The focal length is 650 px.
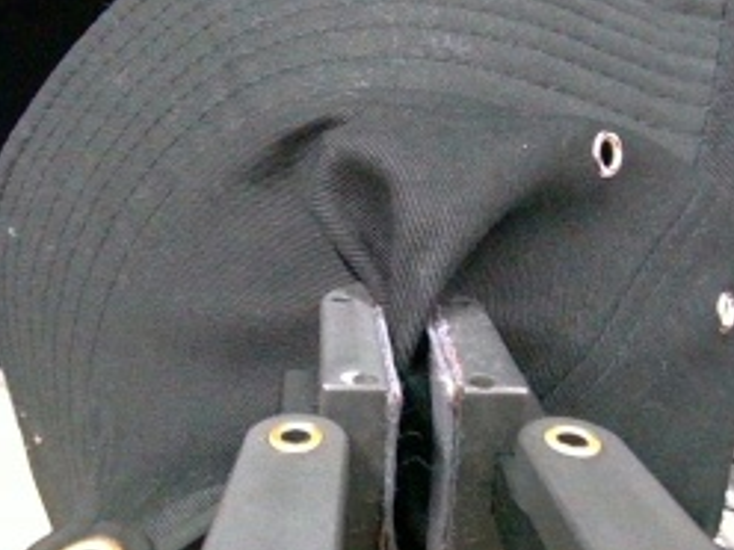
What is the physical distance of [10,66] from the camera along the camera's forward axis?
35.18 inches

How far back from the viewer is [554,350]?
0.110 meters

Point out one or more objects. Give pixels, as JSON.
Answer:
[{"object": "hat", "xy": [371, 211]}]

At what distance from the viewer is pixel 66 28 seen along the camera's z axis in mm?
904

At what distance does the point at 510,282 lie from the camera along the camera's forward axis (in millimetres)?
108

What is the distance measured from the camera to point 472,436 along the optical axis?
7.7cm
